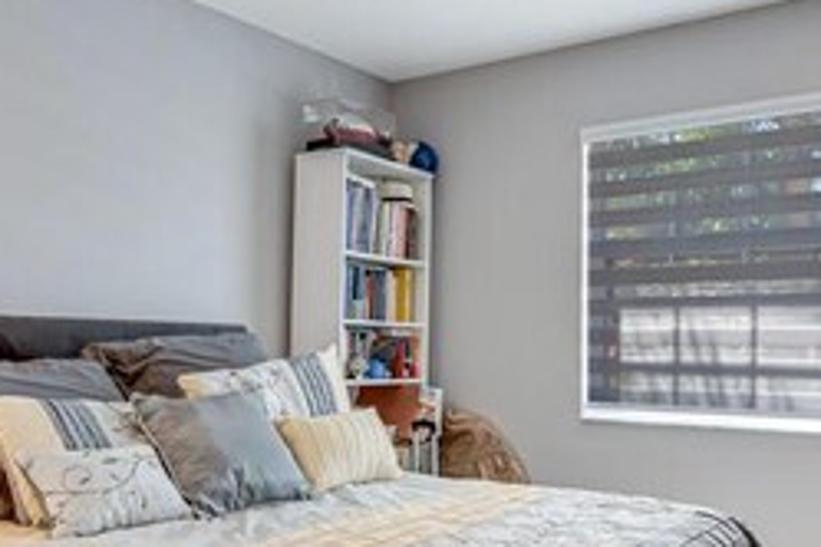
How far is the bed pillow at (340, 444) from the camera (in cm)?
281.1
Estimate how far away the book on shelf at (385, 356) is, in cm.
424.2
